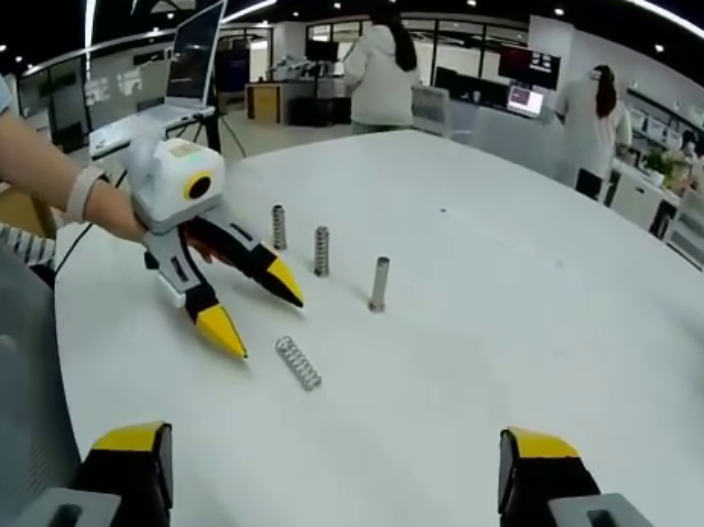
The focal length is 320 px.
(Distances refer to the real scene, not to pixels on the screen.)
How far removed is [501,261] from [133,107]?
643.0cm

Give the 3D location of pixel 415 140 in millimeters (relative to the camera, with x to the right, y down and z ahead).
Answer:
(218, -417, 1023)

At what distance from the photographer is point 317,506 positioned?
16.2 cm

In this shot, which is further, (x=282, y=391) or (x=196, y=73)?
(x=196, y=73)

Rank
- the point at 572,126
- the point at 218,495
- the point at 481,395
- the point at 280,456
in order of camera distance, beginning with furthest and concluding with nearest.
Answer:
the point at 572,126 → the point at 481,395 → the point at 280,456 → the point at 218,495

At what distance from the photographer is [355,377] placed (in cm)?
25.4

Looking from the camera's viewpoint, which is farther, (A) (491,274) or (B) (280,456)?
(A) (491,274)

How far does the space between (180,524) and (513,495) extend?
0.200 meters

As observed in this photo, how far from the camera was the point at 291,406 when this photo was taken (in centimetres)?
22.6

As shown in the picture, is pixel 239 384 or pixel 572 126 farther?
pixel 572 126

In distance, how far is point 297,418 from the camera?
8.57 inches

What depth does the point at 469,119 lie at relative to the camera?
13.285ft

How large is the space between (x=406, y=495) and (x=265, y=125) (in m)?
5.385

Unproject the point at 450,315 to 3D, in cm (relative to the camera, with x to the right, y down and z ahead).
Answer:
(10.4, 5.3, 32.5)

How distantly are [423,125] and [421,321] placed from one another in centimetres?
259.6

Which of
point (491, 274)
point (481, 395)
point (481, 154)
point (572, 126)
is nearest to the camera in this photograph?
point (481, 395)

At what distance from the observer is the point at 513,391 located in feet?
0.810

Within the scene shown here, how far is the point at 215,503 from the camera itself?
15.3 centimetres

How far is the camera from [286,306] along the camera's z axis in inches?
12.61

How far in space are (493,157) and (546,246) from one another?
2.002ft

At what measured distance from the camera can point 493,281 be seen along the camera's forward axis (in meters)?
0.381

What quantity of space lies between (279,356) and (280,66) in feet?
19.896

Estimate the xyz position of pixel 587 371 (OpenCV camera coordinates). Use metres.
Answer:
(0.256, 0.107, 0.264)
